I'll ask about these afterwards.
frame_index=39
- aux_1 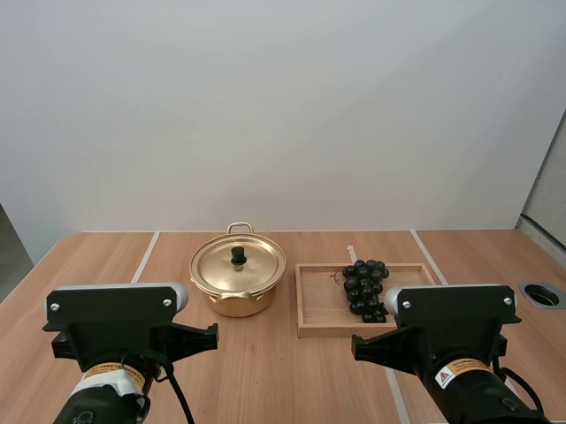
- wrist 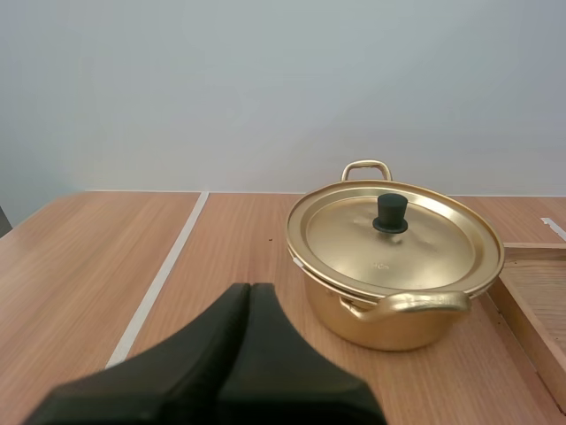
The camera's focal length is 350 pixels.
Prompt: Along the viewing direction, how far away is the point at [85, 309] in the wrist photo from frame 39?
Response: 302 mm, roughly.

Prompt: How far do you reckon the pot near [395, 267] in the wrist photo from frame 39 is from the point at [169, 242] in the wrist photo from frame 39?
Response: My estimate is 258 mm.

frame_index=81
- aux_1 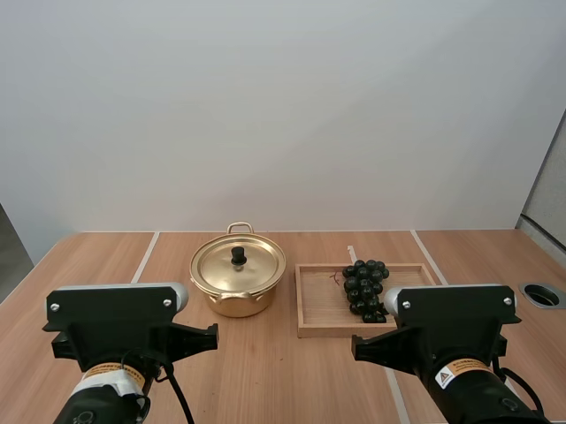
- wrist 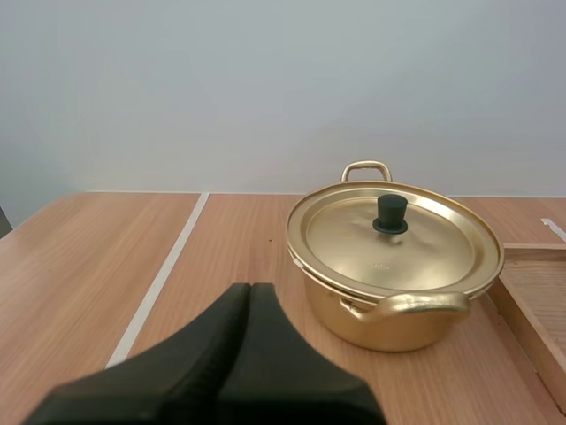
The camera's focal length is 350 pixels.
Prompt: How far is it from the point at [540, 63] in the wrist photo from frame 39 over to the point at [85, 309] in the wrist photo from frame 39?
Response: Close to 548 mm.

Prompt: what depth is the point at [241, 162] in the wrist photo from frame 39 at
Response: 479 mm from the camera.

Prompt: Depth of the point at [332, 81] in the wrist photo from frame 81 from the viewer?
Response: The camera is 419 mm from the point at [332, 81] in the wrist photo from frame 81.

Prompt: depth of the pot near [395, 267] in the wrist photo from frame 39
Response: Roughly 241 mm from the viewpoint.

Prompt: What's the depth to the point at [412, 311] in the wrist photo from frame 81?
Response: That's 189 mm.

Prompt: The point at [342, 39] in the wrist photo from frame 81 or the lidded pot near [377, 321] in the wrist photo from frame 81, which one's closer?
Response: the lidded pot near [377, 321] in the wrist photo from frame 81

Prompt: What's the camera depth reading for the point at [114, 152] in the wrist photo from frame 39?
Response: The depth is 480 mm.

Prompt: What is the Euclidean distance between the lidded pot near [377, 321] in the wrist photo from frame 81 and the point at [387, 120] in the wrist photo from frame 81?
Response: About 302 mm, straight-line.

